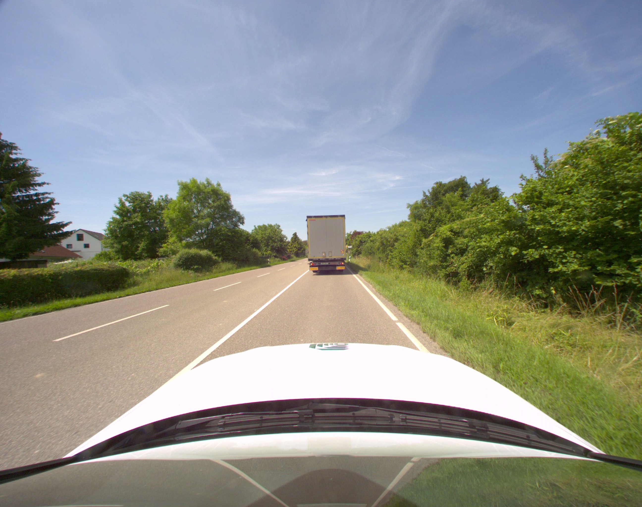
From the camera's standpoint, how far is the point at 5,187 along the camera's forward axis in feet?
76.1

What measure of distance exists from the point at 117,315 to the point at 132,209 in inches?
2019

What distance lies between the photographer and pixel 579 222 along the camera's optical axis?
4.81m

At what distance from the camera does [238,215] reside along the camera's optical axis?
1228 inches

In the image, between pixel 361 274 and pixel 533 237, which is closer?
pixel 533 237

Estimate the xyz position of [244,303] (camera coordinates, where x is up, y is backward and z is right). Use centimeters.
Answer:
(-158, -740, -249)

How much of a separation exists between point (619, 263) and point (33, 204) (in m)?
41.8

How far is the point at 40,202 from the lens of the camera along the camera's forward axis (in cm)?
2543

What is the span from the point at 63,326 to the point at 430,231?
15270mm

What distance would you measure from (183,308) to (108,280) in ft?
31.8

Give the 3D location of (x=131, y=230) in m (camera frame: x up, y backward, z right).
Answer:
(4.09, -45.57, -36.72)

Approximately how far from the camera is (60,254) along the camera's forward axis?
50.0m

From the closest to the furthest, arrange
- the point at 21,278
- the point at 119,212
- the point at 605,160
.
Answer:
the point at 605,160, the point at 21,278, the point at 119,212

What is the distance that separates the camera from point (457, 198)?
36871 millimetres

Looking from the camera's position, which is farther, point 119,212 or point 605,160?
point 119,212

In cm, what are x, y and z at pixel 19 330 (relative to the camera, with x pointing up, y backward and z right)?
(-178, -553, -705)

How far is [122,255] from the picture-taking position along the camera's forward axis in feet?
149

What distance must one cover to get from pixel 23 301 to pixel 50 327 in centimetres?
722

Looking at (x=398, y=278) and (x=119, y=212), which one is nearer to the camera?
(x=398, y=278)

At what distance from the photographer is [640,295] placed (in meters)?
4.73

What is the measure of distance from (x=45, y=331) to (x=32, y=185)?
30.7 metres

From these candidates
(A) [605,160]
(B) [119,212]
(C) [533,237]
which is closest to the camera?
(A) [605,160]

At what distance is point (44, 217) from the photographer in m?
25.9
